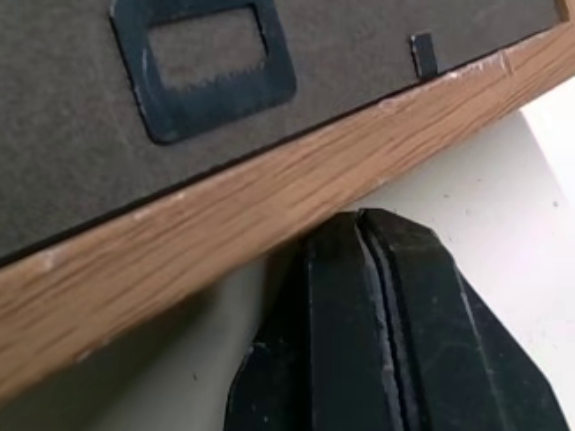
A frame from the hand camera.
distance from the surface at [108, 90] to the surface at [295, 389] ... 3.4 cm
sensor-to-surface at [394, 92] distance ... 9.6 cm
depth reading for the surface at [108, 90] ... 6.8 cm
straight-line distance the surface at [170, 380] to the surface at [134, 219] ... 2.6 cm
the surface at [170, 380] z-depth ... 8.4 cm
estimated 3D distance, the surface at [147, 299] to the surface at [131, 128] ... 1.7 cm
